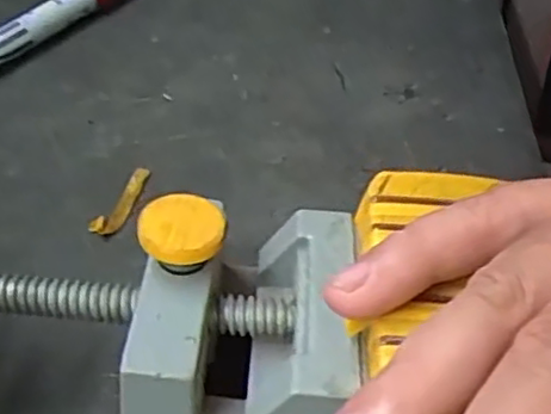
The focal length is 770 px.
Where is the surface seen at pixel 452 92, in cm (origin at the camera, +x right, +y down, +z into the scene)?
(8.3, -5.4, 36.8)

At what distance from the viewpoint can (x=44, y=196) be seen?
301mm

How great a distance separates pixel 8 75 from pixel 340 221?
0.189m

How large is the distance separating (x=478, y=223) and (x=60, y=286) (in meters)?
0.118

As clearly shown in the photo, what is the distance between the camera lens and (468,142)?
342 millimetres

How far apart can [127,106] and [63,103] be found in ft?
0.093

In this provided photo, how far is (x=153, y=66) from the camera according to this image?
36.7 cm

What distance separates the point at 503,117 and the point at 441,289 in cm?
18.0

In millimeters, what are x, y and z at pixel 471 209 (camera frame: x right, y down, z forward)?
(50, 1, 199)

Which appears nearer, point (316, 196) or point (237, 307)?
point (237, 307)

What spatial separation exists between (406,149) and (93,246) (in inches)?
5.47

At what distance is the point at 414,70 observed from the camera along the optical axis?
375mm

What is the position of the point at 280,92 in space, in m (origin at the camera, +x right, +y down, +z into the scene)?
(0.002, -0.053, 0.356)

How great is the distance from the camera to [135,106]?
0.343 m

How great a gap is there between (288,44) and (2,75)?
136 millimetres

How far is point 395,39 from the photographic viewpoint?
39.4cm

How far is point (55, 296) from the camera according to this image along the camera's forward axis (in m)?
0.221

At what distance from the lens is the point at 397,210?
220 mm

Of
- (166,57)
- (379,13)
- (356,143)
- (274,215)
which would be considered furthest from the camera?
(379,13)

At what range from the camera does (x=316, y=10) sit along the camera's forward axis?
1.337ft

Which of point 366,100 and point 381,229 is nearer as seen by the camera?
point 381,229

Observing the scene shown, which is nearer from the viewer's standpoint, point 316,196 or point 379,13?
point 316,196

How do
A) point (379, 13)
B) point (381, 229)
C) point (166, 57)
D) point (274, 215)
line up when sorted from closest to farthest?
point (381, 229)
point (274, 215)
point (166, 57)
point (379, 13)
